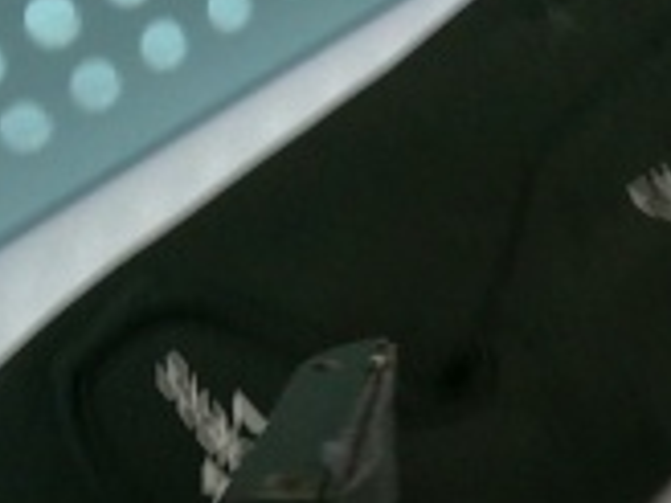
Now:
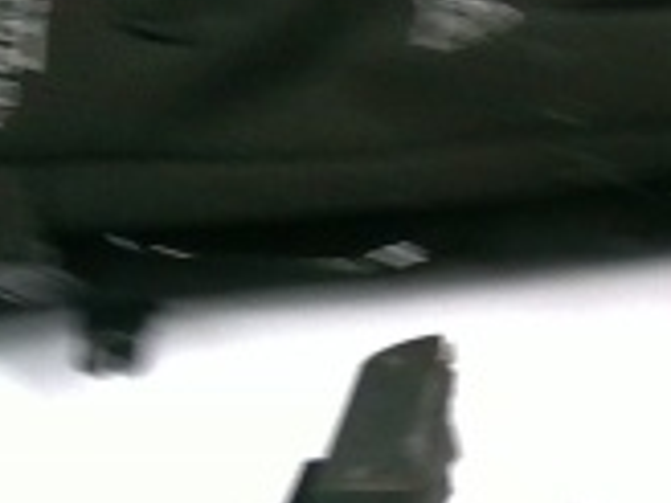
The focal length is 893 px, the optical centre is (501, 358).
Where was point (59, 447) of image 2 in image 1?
out of view
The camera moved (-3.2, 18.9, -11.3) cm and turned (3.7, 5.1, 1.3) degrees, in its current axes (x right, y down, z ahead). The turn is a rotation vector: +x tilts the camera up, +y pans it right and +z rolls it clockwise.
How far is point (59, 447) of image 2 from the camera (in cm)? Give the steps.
Match in image 1: out of view, so can't triangulate
Depth by eye: about 15.0 cm
